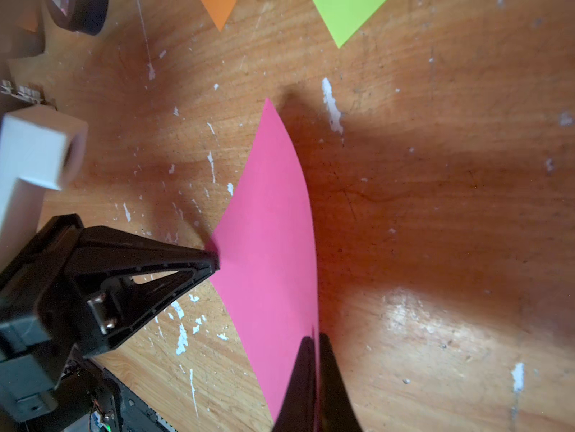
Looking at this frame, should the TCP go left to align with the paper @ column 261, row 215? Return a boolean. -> true
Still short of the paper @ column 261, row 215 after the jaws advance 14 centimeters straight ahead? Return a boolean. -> false
